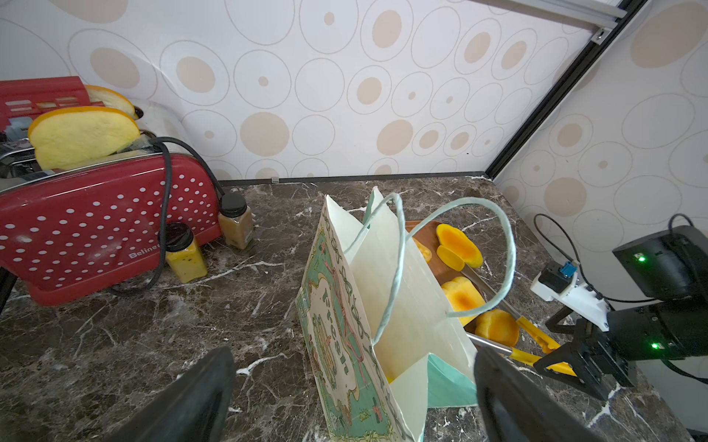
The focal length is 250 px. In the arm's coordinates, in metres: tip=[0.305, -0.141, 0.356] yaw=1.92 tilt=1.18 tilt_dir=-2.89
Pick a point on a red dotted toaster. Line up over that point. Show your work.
Red dotted toaster: at (79, 220)
Going straight down, the gripper lands at: (296, 422)
Error right in the image ≈ -0.295 m
Error up in the image ≈ 0.175 m
Image right, in the arm's axes = (cos(yaw), sin(yaw)) = (cos(1.92), sin(1.92)) = (-0.342, 0.940)
Image up, in the arm's axes = (-sin(yaw), cos(yaw)) = (-0.940, -0.342)
Move = error right × image right + error up × image up = -0.295 × (-0.342, 0.940) + 0.175 × (-0.940, -0.342) = (-0.064, -0.337) m
Goal = tip + move = (0.305, -0.141) + (-0.064, -0.337) = (0.241, -0.478) m
Distance to move = √((-0.064)² + (-0.337)²) = 0.343 m
Already lined up (within 0.02 m)? 0.343 ≥ 0.02, so no
